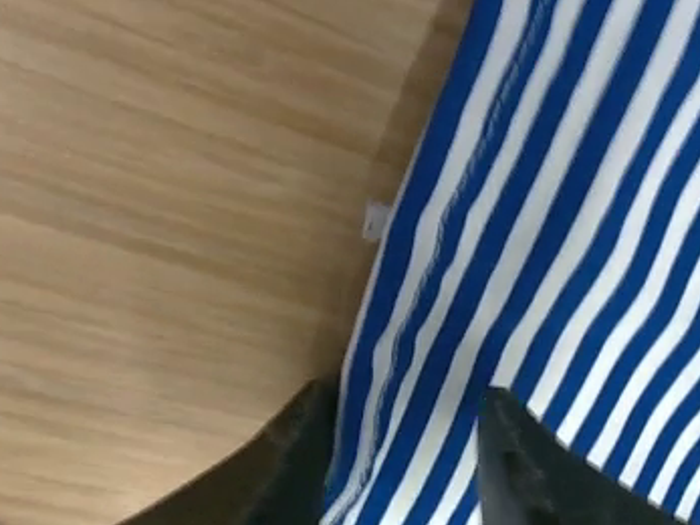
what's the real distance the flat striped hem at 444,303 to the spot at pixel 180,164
5.1 cm

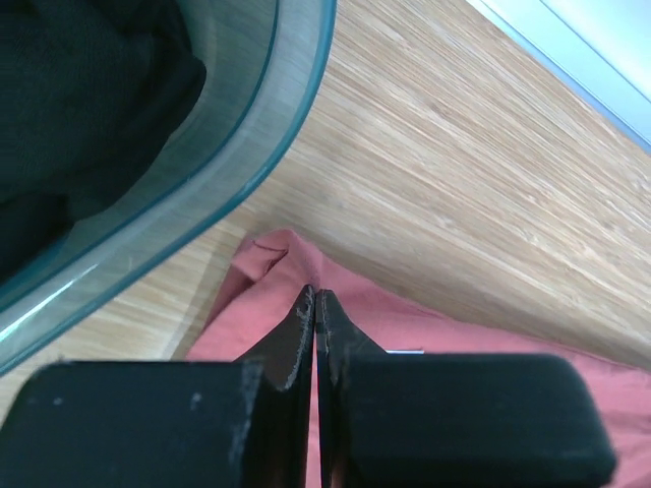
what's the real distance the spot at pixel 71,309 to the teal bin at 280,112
7.6 cm

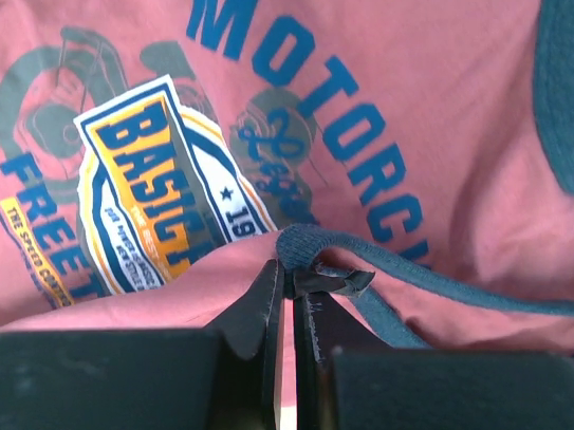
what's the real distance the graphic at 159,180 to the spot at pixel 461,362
21.2 cm

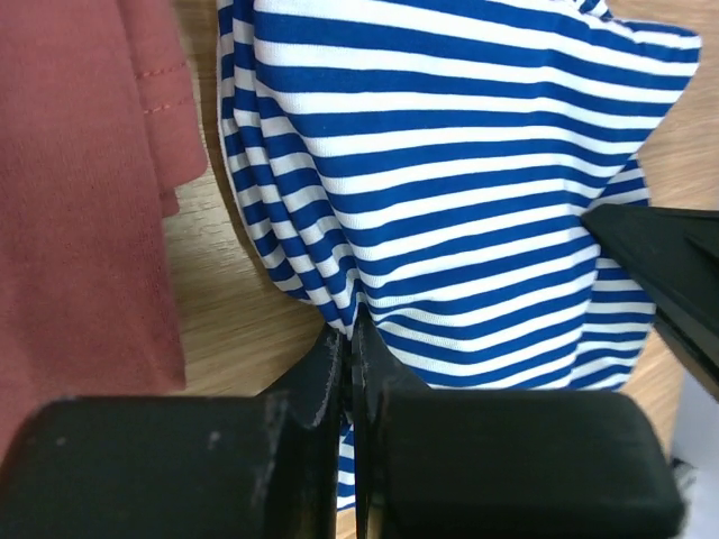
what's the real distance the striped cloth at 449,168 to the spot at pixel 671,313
9.9 cm

